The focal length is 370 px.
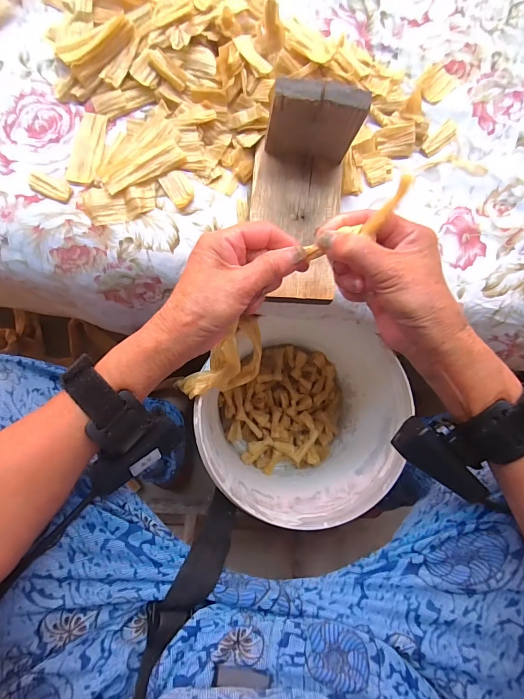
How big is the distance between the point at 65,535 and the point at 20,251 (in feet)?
0.842

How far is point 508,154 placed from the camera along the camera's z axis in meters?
0.378

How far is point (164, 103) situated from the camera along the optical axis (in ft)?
1.160

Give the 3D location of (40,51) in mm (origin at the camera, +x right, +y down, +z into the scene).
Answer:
(-214, -287, 357)

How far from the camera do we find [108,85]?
1.155 ft

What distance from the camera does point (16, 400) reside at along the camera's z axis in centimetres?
27.0

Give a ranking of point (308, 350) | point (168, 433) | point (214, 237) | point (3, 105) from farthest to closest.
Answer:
point (308, 350) > point (3, 105) > point (168, 433) > point (214, 237)

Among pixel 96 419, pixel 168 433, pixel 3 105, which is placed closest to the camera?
pixel 96 419

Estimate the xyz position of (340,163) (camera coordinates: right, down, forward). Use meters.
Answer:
(0.075, -0.179, 0.357)

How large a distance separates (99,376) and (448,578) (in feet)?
0.986

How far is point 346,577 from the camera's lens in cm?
31.0

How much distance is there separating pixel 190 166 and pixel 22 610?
1.231ft

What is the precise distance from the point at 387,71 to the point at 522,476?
0.397 m

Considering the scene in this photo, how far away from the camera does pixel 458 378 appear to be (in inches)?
9.81

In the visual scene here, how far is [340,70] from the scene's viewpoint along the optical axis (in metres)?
0.360

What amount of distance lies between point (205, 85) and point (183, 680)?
0.490 metres

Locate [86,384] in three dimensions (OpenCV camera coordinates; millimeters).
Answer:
(-110, 22, 233)

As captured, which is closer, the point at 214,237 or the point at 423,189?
the point at 214,237

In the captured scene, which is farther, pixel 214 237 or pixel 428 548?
pixel 428 548

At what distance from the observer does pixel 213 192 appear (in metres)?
0.351

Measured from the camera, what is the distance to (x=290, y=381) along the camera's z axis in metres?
0.658

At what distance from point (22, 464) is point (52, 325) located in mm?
541

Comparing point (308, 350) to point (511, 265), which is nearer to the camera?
point (511, 265)
